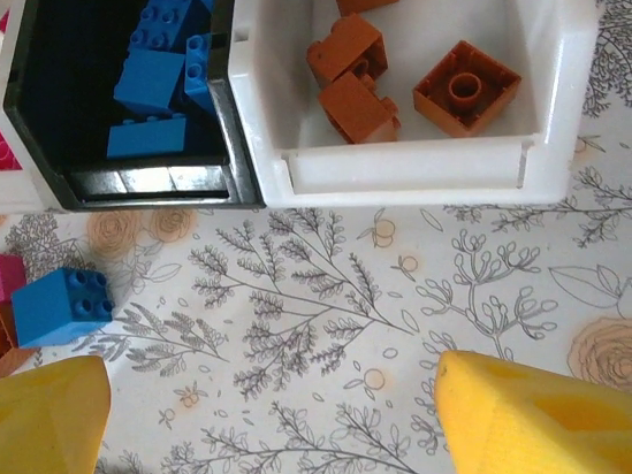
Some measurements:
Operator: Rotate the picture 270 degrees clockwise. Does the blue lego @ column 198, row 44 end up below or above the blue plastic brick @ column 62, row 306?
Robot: above
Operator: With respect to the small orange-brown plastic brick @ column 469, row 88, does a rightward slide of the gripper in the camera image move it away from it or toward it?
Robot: toward it
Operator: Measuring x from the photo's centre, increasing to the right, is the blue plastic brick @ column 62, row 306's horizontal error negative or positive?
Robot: negative
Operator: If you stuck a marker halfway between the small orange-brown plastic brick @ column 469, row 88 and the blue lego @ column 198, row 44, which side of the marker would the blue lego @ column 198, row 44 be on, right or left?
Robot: left
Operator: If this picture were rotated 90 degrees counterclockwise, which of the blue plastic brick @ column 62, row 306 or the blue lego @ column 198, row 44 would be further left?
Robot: the blue lego
